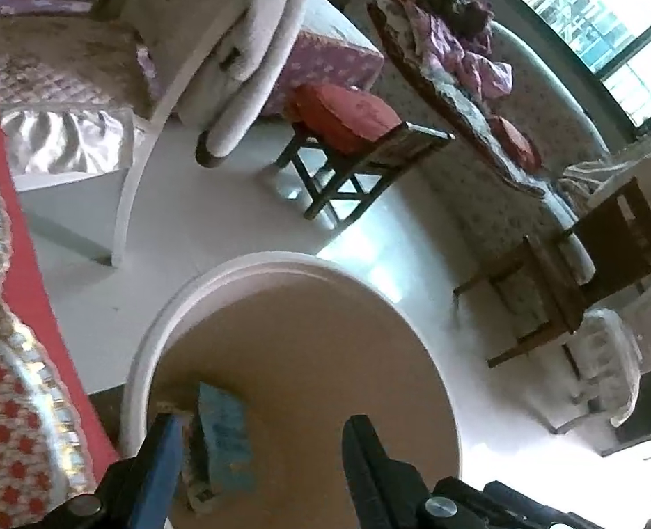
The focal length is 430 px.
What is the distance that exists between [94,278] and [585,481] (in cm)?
245.9

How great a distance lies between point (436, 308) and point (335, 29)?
116.8 cm

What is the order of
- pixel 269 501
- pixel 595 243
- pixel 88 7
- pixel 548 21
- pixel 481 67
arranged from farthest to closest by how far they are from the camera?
pixel 548 21 > pixel 481 67 > pixel 595 243 > pixel 88 7 > pixel 269 501

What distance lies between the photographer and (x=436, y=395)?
347 millimetres

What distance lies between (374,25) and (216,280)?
94.12 inches

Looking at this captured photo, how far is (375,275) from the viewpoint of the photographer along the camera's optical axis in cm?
155.0

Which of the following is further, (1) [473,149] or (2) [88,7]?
(1) [473,149]

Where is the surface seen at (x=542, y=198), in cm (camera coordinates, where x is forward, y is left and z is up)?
(184.9, -103.5, 33.8)

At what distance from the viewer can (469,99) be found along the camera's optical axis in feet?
7.203

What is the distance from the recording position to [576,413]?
205.0 centimetres

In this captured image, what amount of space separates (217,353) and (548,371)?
217.6 cm

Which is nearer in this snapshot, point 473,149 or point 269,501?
point 269,501

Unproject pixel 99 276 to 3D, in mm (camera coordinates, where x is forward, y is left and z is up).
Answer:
(931, 540, -18)

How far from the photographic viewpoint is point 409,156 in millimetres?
1360

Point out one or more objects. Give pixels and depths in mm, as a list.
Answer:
- blue packet [221,439]: 419 mm
- bin [413,343]: 358 mm

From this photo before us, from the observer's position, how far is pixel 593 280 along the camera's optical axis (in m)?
1.703

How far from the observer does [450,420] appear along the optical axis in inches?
13.09

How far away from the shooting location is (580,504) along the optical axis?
5.518ft
